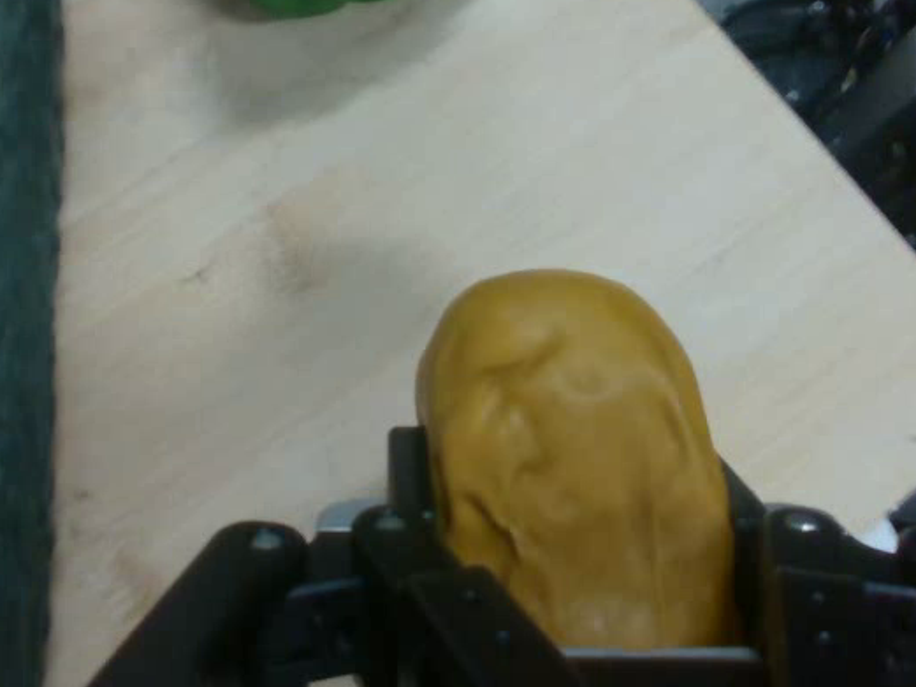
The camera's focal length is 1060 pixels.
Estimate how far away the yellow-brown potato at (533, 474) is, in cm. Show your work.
Actual size ~ 4.0 cm
Edge pixels: (434, 493), (711, 441)
Apparent size = sqrt((711 - 434)**2 + (493 - 441)**2) = 282 px
Distance from the camera = focal length * actual size / apparent size = 1060 * 4.0 / 282 = 15.0 cm
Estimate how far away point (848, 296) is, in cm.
26.2
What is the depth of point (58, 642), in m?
0.234
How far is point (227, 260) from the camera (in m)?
0.261
